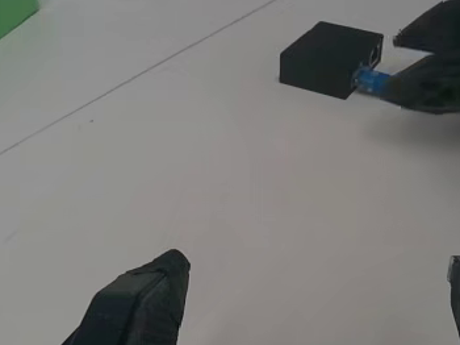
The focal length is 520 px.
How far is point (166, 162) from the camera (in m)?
0.257
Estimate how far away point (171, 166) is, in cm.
25.4
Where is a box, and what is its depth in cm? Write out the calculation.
Location: (330, 55)
Edge pixels: (284, 50), (370, 68)
Span in pixels = sqrt((370 - 284)^2 + (68 - 50)^2) = 88 px
Physical span: about 5.1 cm
Depth = focal length * physical span / span in pixels = 520 * 5.1 / 88 = 30.1 cm
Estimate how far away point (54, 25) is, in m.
0.382
